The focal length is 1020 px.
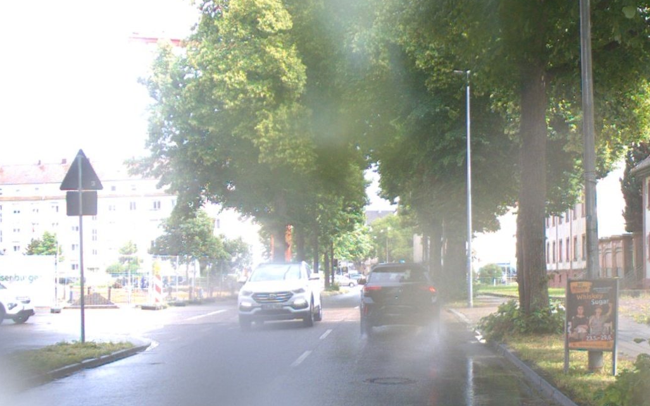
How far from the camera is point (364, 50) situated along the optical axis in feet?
135

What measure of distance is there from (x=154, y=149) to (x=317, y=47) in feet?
30.2

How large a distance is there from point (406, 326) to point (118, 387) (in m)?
9.04

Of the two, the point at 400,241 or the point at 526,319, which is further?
the point at 400,241

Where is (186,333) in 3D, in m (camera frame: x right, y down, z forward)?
(-3.41, 3.09, 25.63)

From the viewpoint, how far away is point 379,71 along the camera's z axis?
4075cm

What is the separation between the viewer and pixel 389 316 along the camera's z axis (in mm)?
21396

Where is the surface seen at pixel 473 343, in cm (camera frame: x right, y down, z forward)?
(281, 254, 1908)

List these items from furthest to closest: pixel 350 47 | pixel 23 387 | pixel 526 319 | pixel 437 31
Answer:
pixel 350 47 > pixel 437 31 > pixel 526 319 > pixel 23 387

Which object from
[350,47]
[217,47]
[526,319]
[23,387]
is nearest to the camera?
[23,387]

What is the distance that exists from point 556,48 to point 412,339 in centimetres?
672

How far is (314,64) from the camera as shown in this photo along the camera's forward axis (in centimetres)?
4646

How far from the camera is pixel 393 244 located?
69.9 feet

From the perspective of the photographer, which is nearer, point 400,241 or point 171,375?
point 171,375

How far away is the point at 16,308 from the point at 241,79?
48.8 ft

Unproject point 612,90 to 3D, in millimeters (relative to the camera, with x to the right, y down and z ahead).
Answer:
(5828, -2197, 20462)

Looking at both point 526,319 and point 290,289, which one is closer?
point 526,319

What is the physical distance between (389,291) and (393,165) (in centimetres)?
3886

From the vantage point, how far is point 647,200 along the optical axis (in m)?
59.4

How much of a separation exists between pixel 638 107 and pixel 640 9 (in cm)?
1629

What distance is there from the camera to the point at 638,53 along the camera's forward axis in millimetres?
19374

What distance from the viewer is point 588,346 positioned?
1288 centimetres

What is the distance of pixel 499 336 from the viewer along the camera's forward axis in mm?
19256
